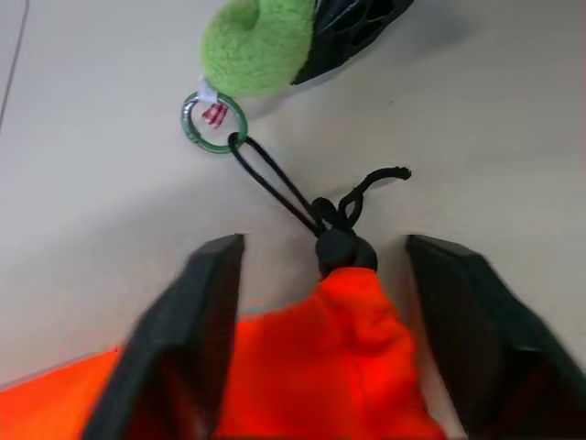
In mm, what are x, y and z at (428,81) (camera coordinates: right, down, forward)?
(42, -44, 113)

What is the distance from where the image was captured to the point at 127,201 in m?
0.13

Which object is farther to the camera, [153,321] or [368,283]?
[368,283]

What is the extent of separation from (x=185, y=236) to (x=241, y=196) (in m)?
0.02

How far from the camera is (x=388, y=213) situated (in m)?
0.10

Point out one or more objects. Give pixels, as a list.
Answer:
- cord (276, 183)
- ring (212, 122)

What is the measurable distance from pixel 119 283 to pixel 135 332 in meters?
0.07

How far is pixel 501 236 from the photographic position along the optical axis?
93 mm

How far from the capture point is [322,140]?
0.12 metres

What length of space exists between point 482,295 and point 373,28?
3.50 inches

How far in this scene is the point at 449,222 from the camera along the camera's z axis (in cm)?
9.9

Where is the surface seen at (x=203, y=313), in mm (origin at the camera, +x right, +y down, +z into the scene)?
(-17, 17, 67)

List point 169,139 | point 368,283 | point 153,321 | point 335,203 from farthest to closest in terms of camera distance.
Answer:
point 169,139
point 335,203
point 368,283
point 153,321

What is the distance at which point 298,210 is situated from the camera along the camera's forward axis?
113 millimetres

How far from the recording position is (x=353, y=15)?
0.11 metres

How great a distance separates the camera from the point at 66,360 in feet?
0.40

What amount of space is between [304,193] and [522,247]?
0.06 metres

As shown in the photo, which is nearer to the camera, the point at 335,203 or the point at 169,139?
the point at 335,203
